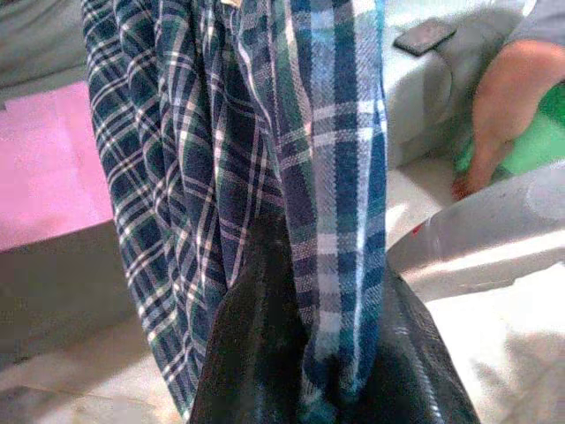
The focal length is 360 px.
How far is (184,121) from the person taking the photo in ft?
0.35

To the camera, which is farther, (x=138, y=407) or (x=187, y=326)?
(x=138, y=407)

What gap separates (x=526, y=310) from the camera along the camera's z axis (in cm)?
90.7

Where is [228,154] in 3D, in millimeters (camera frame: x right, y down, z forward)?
(-16, -15, 98)

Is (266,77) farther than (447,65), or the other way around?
(447,65)

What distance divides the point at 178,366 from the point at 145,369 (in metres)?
0.84

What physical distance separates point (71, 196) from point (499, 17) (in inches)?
38.63

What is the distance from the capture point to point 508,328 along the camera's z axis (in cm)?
88.1

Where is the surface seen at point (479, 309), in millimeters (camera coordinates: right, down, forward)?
(488, 249, 903)

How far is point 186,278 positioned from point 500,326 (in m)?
0.99

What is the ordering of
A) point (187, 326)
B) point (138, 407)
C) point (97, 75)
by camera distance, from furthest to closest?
point (138, 407) > point (97, 75) > point (187, 326)

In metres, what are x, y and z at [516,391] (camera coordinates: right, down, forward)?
(0.518, 0.406, 0.806)

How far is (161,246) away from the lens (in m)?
0.14

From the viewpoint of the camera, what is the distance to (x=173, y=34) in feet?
0.37

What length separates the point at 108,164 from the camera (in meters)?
0.16

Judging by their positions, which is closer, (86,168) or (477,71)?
(86,168)

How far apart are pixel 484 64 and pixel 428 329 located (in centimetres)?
97.1

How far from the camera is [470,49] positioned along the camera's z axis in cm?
82.2

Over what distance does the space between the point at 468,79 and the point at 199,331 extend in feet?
3.09

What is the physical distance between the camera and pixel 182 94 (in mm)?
107

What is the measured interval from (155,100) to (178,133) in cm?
3.9

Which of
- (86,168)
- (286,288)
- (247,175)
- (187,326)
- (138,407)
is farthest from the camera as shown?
(138,407)

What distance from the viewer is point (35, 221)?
48.7 cm
